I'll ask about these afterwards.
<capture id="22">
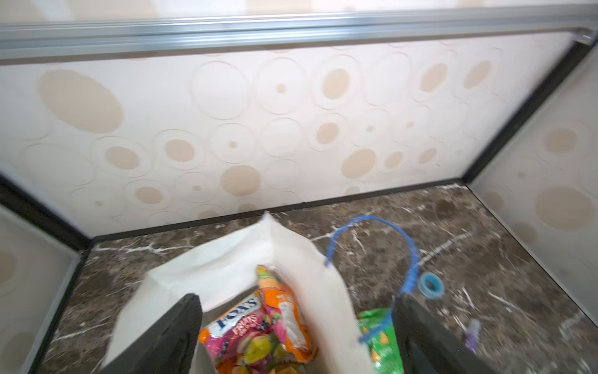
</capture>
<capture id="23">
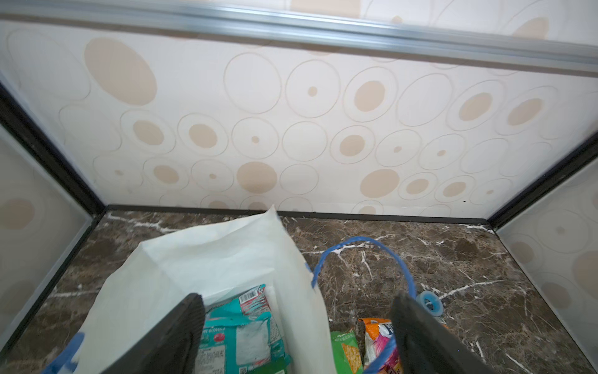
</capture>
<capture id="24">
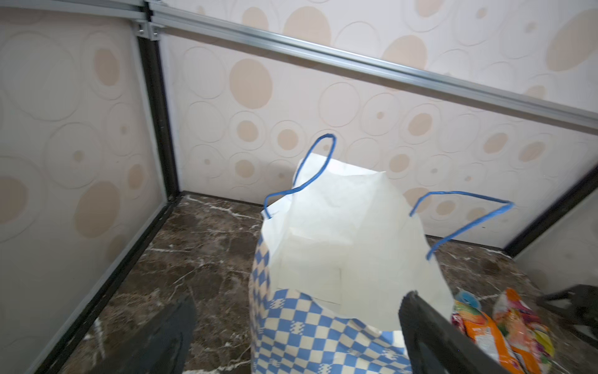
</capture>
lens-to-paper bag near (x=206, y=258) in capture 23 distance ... 29.4 centimetres
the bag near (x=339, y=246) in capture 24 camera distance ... 50.0 centimetres
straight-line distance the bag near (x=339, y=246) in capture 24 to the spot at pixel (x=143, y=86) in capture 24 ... 56.9 centimetres
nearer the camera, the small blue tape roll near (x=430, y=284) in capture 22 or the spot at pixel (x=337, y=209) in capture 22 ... the small blue tape roll near (x=430, y=284) in capture 22
